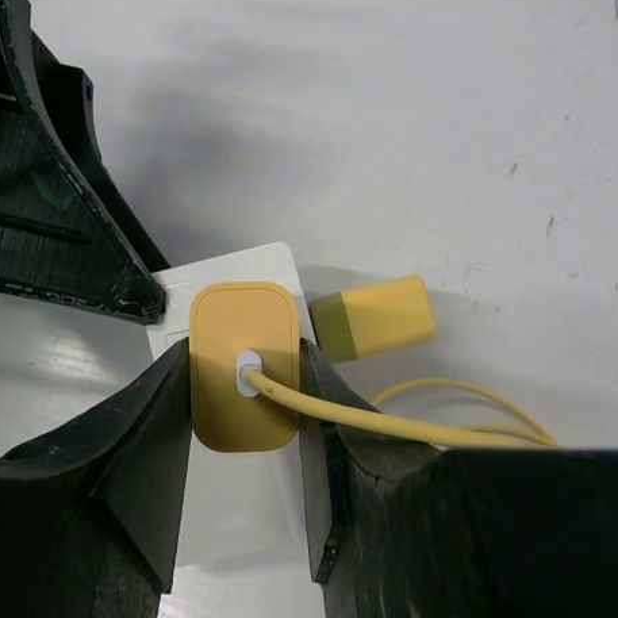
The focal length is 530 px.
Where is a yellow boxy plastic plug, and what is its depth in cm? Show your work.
Position in the image: (367, 321)
Opposite edges: (365, 287), (381, 352)
Size in pixels = √((381 - 365)² + (352 - 287)²) = 67 px
True size ≈ 2.8 cm
Distance = focal length × true size / size in pixels = 530 × 2.8 / 67 = 22.1 cm
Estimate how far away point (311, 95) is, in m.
0.320
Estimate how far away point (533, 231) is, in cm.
27.5
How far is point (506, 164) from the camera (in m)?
0.290
